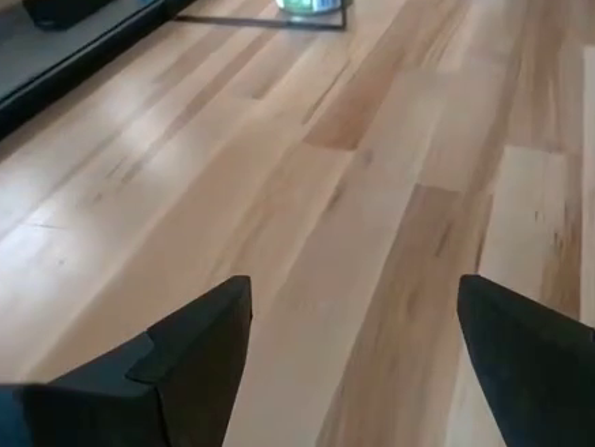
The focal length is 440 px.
How far is the surface at (569, 364) from where the picture was taken? Round it. The camera is 6 centimeters from the surface at (569, 364).
Which is closer to the camera if you compare the surface at (421, 64) and the surface at (394, 271)? the surface at (394, 271)
Is the surface at (362, 7) or the surface at (292, 364) the nearer one? The surface at (292, 364) is closer to the camera.
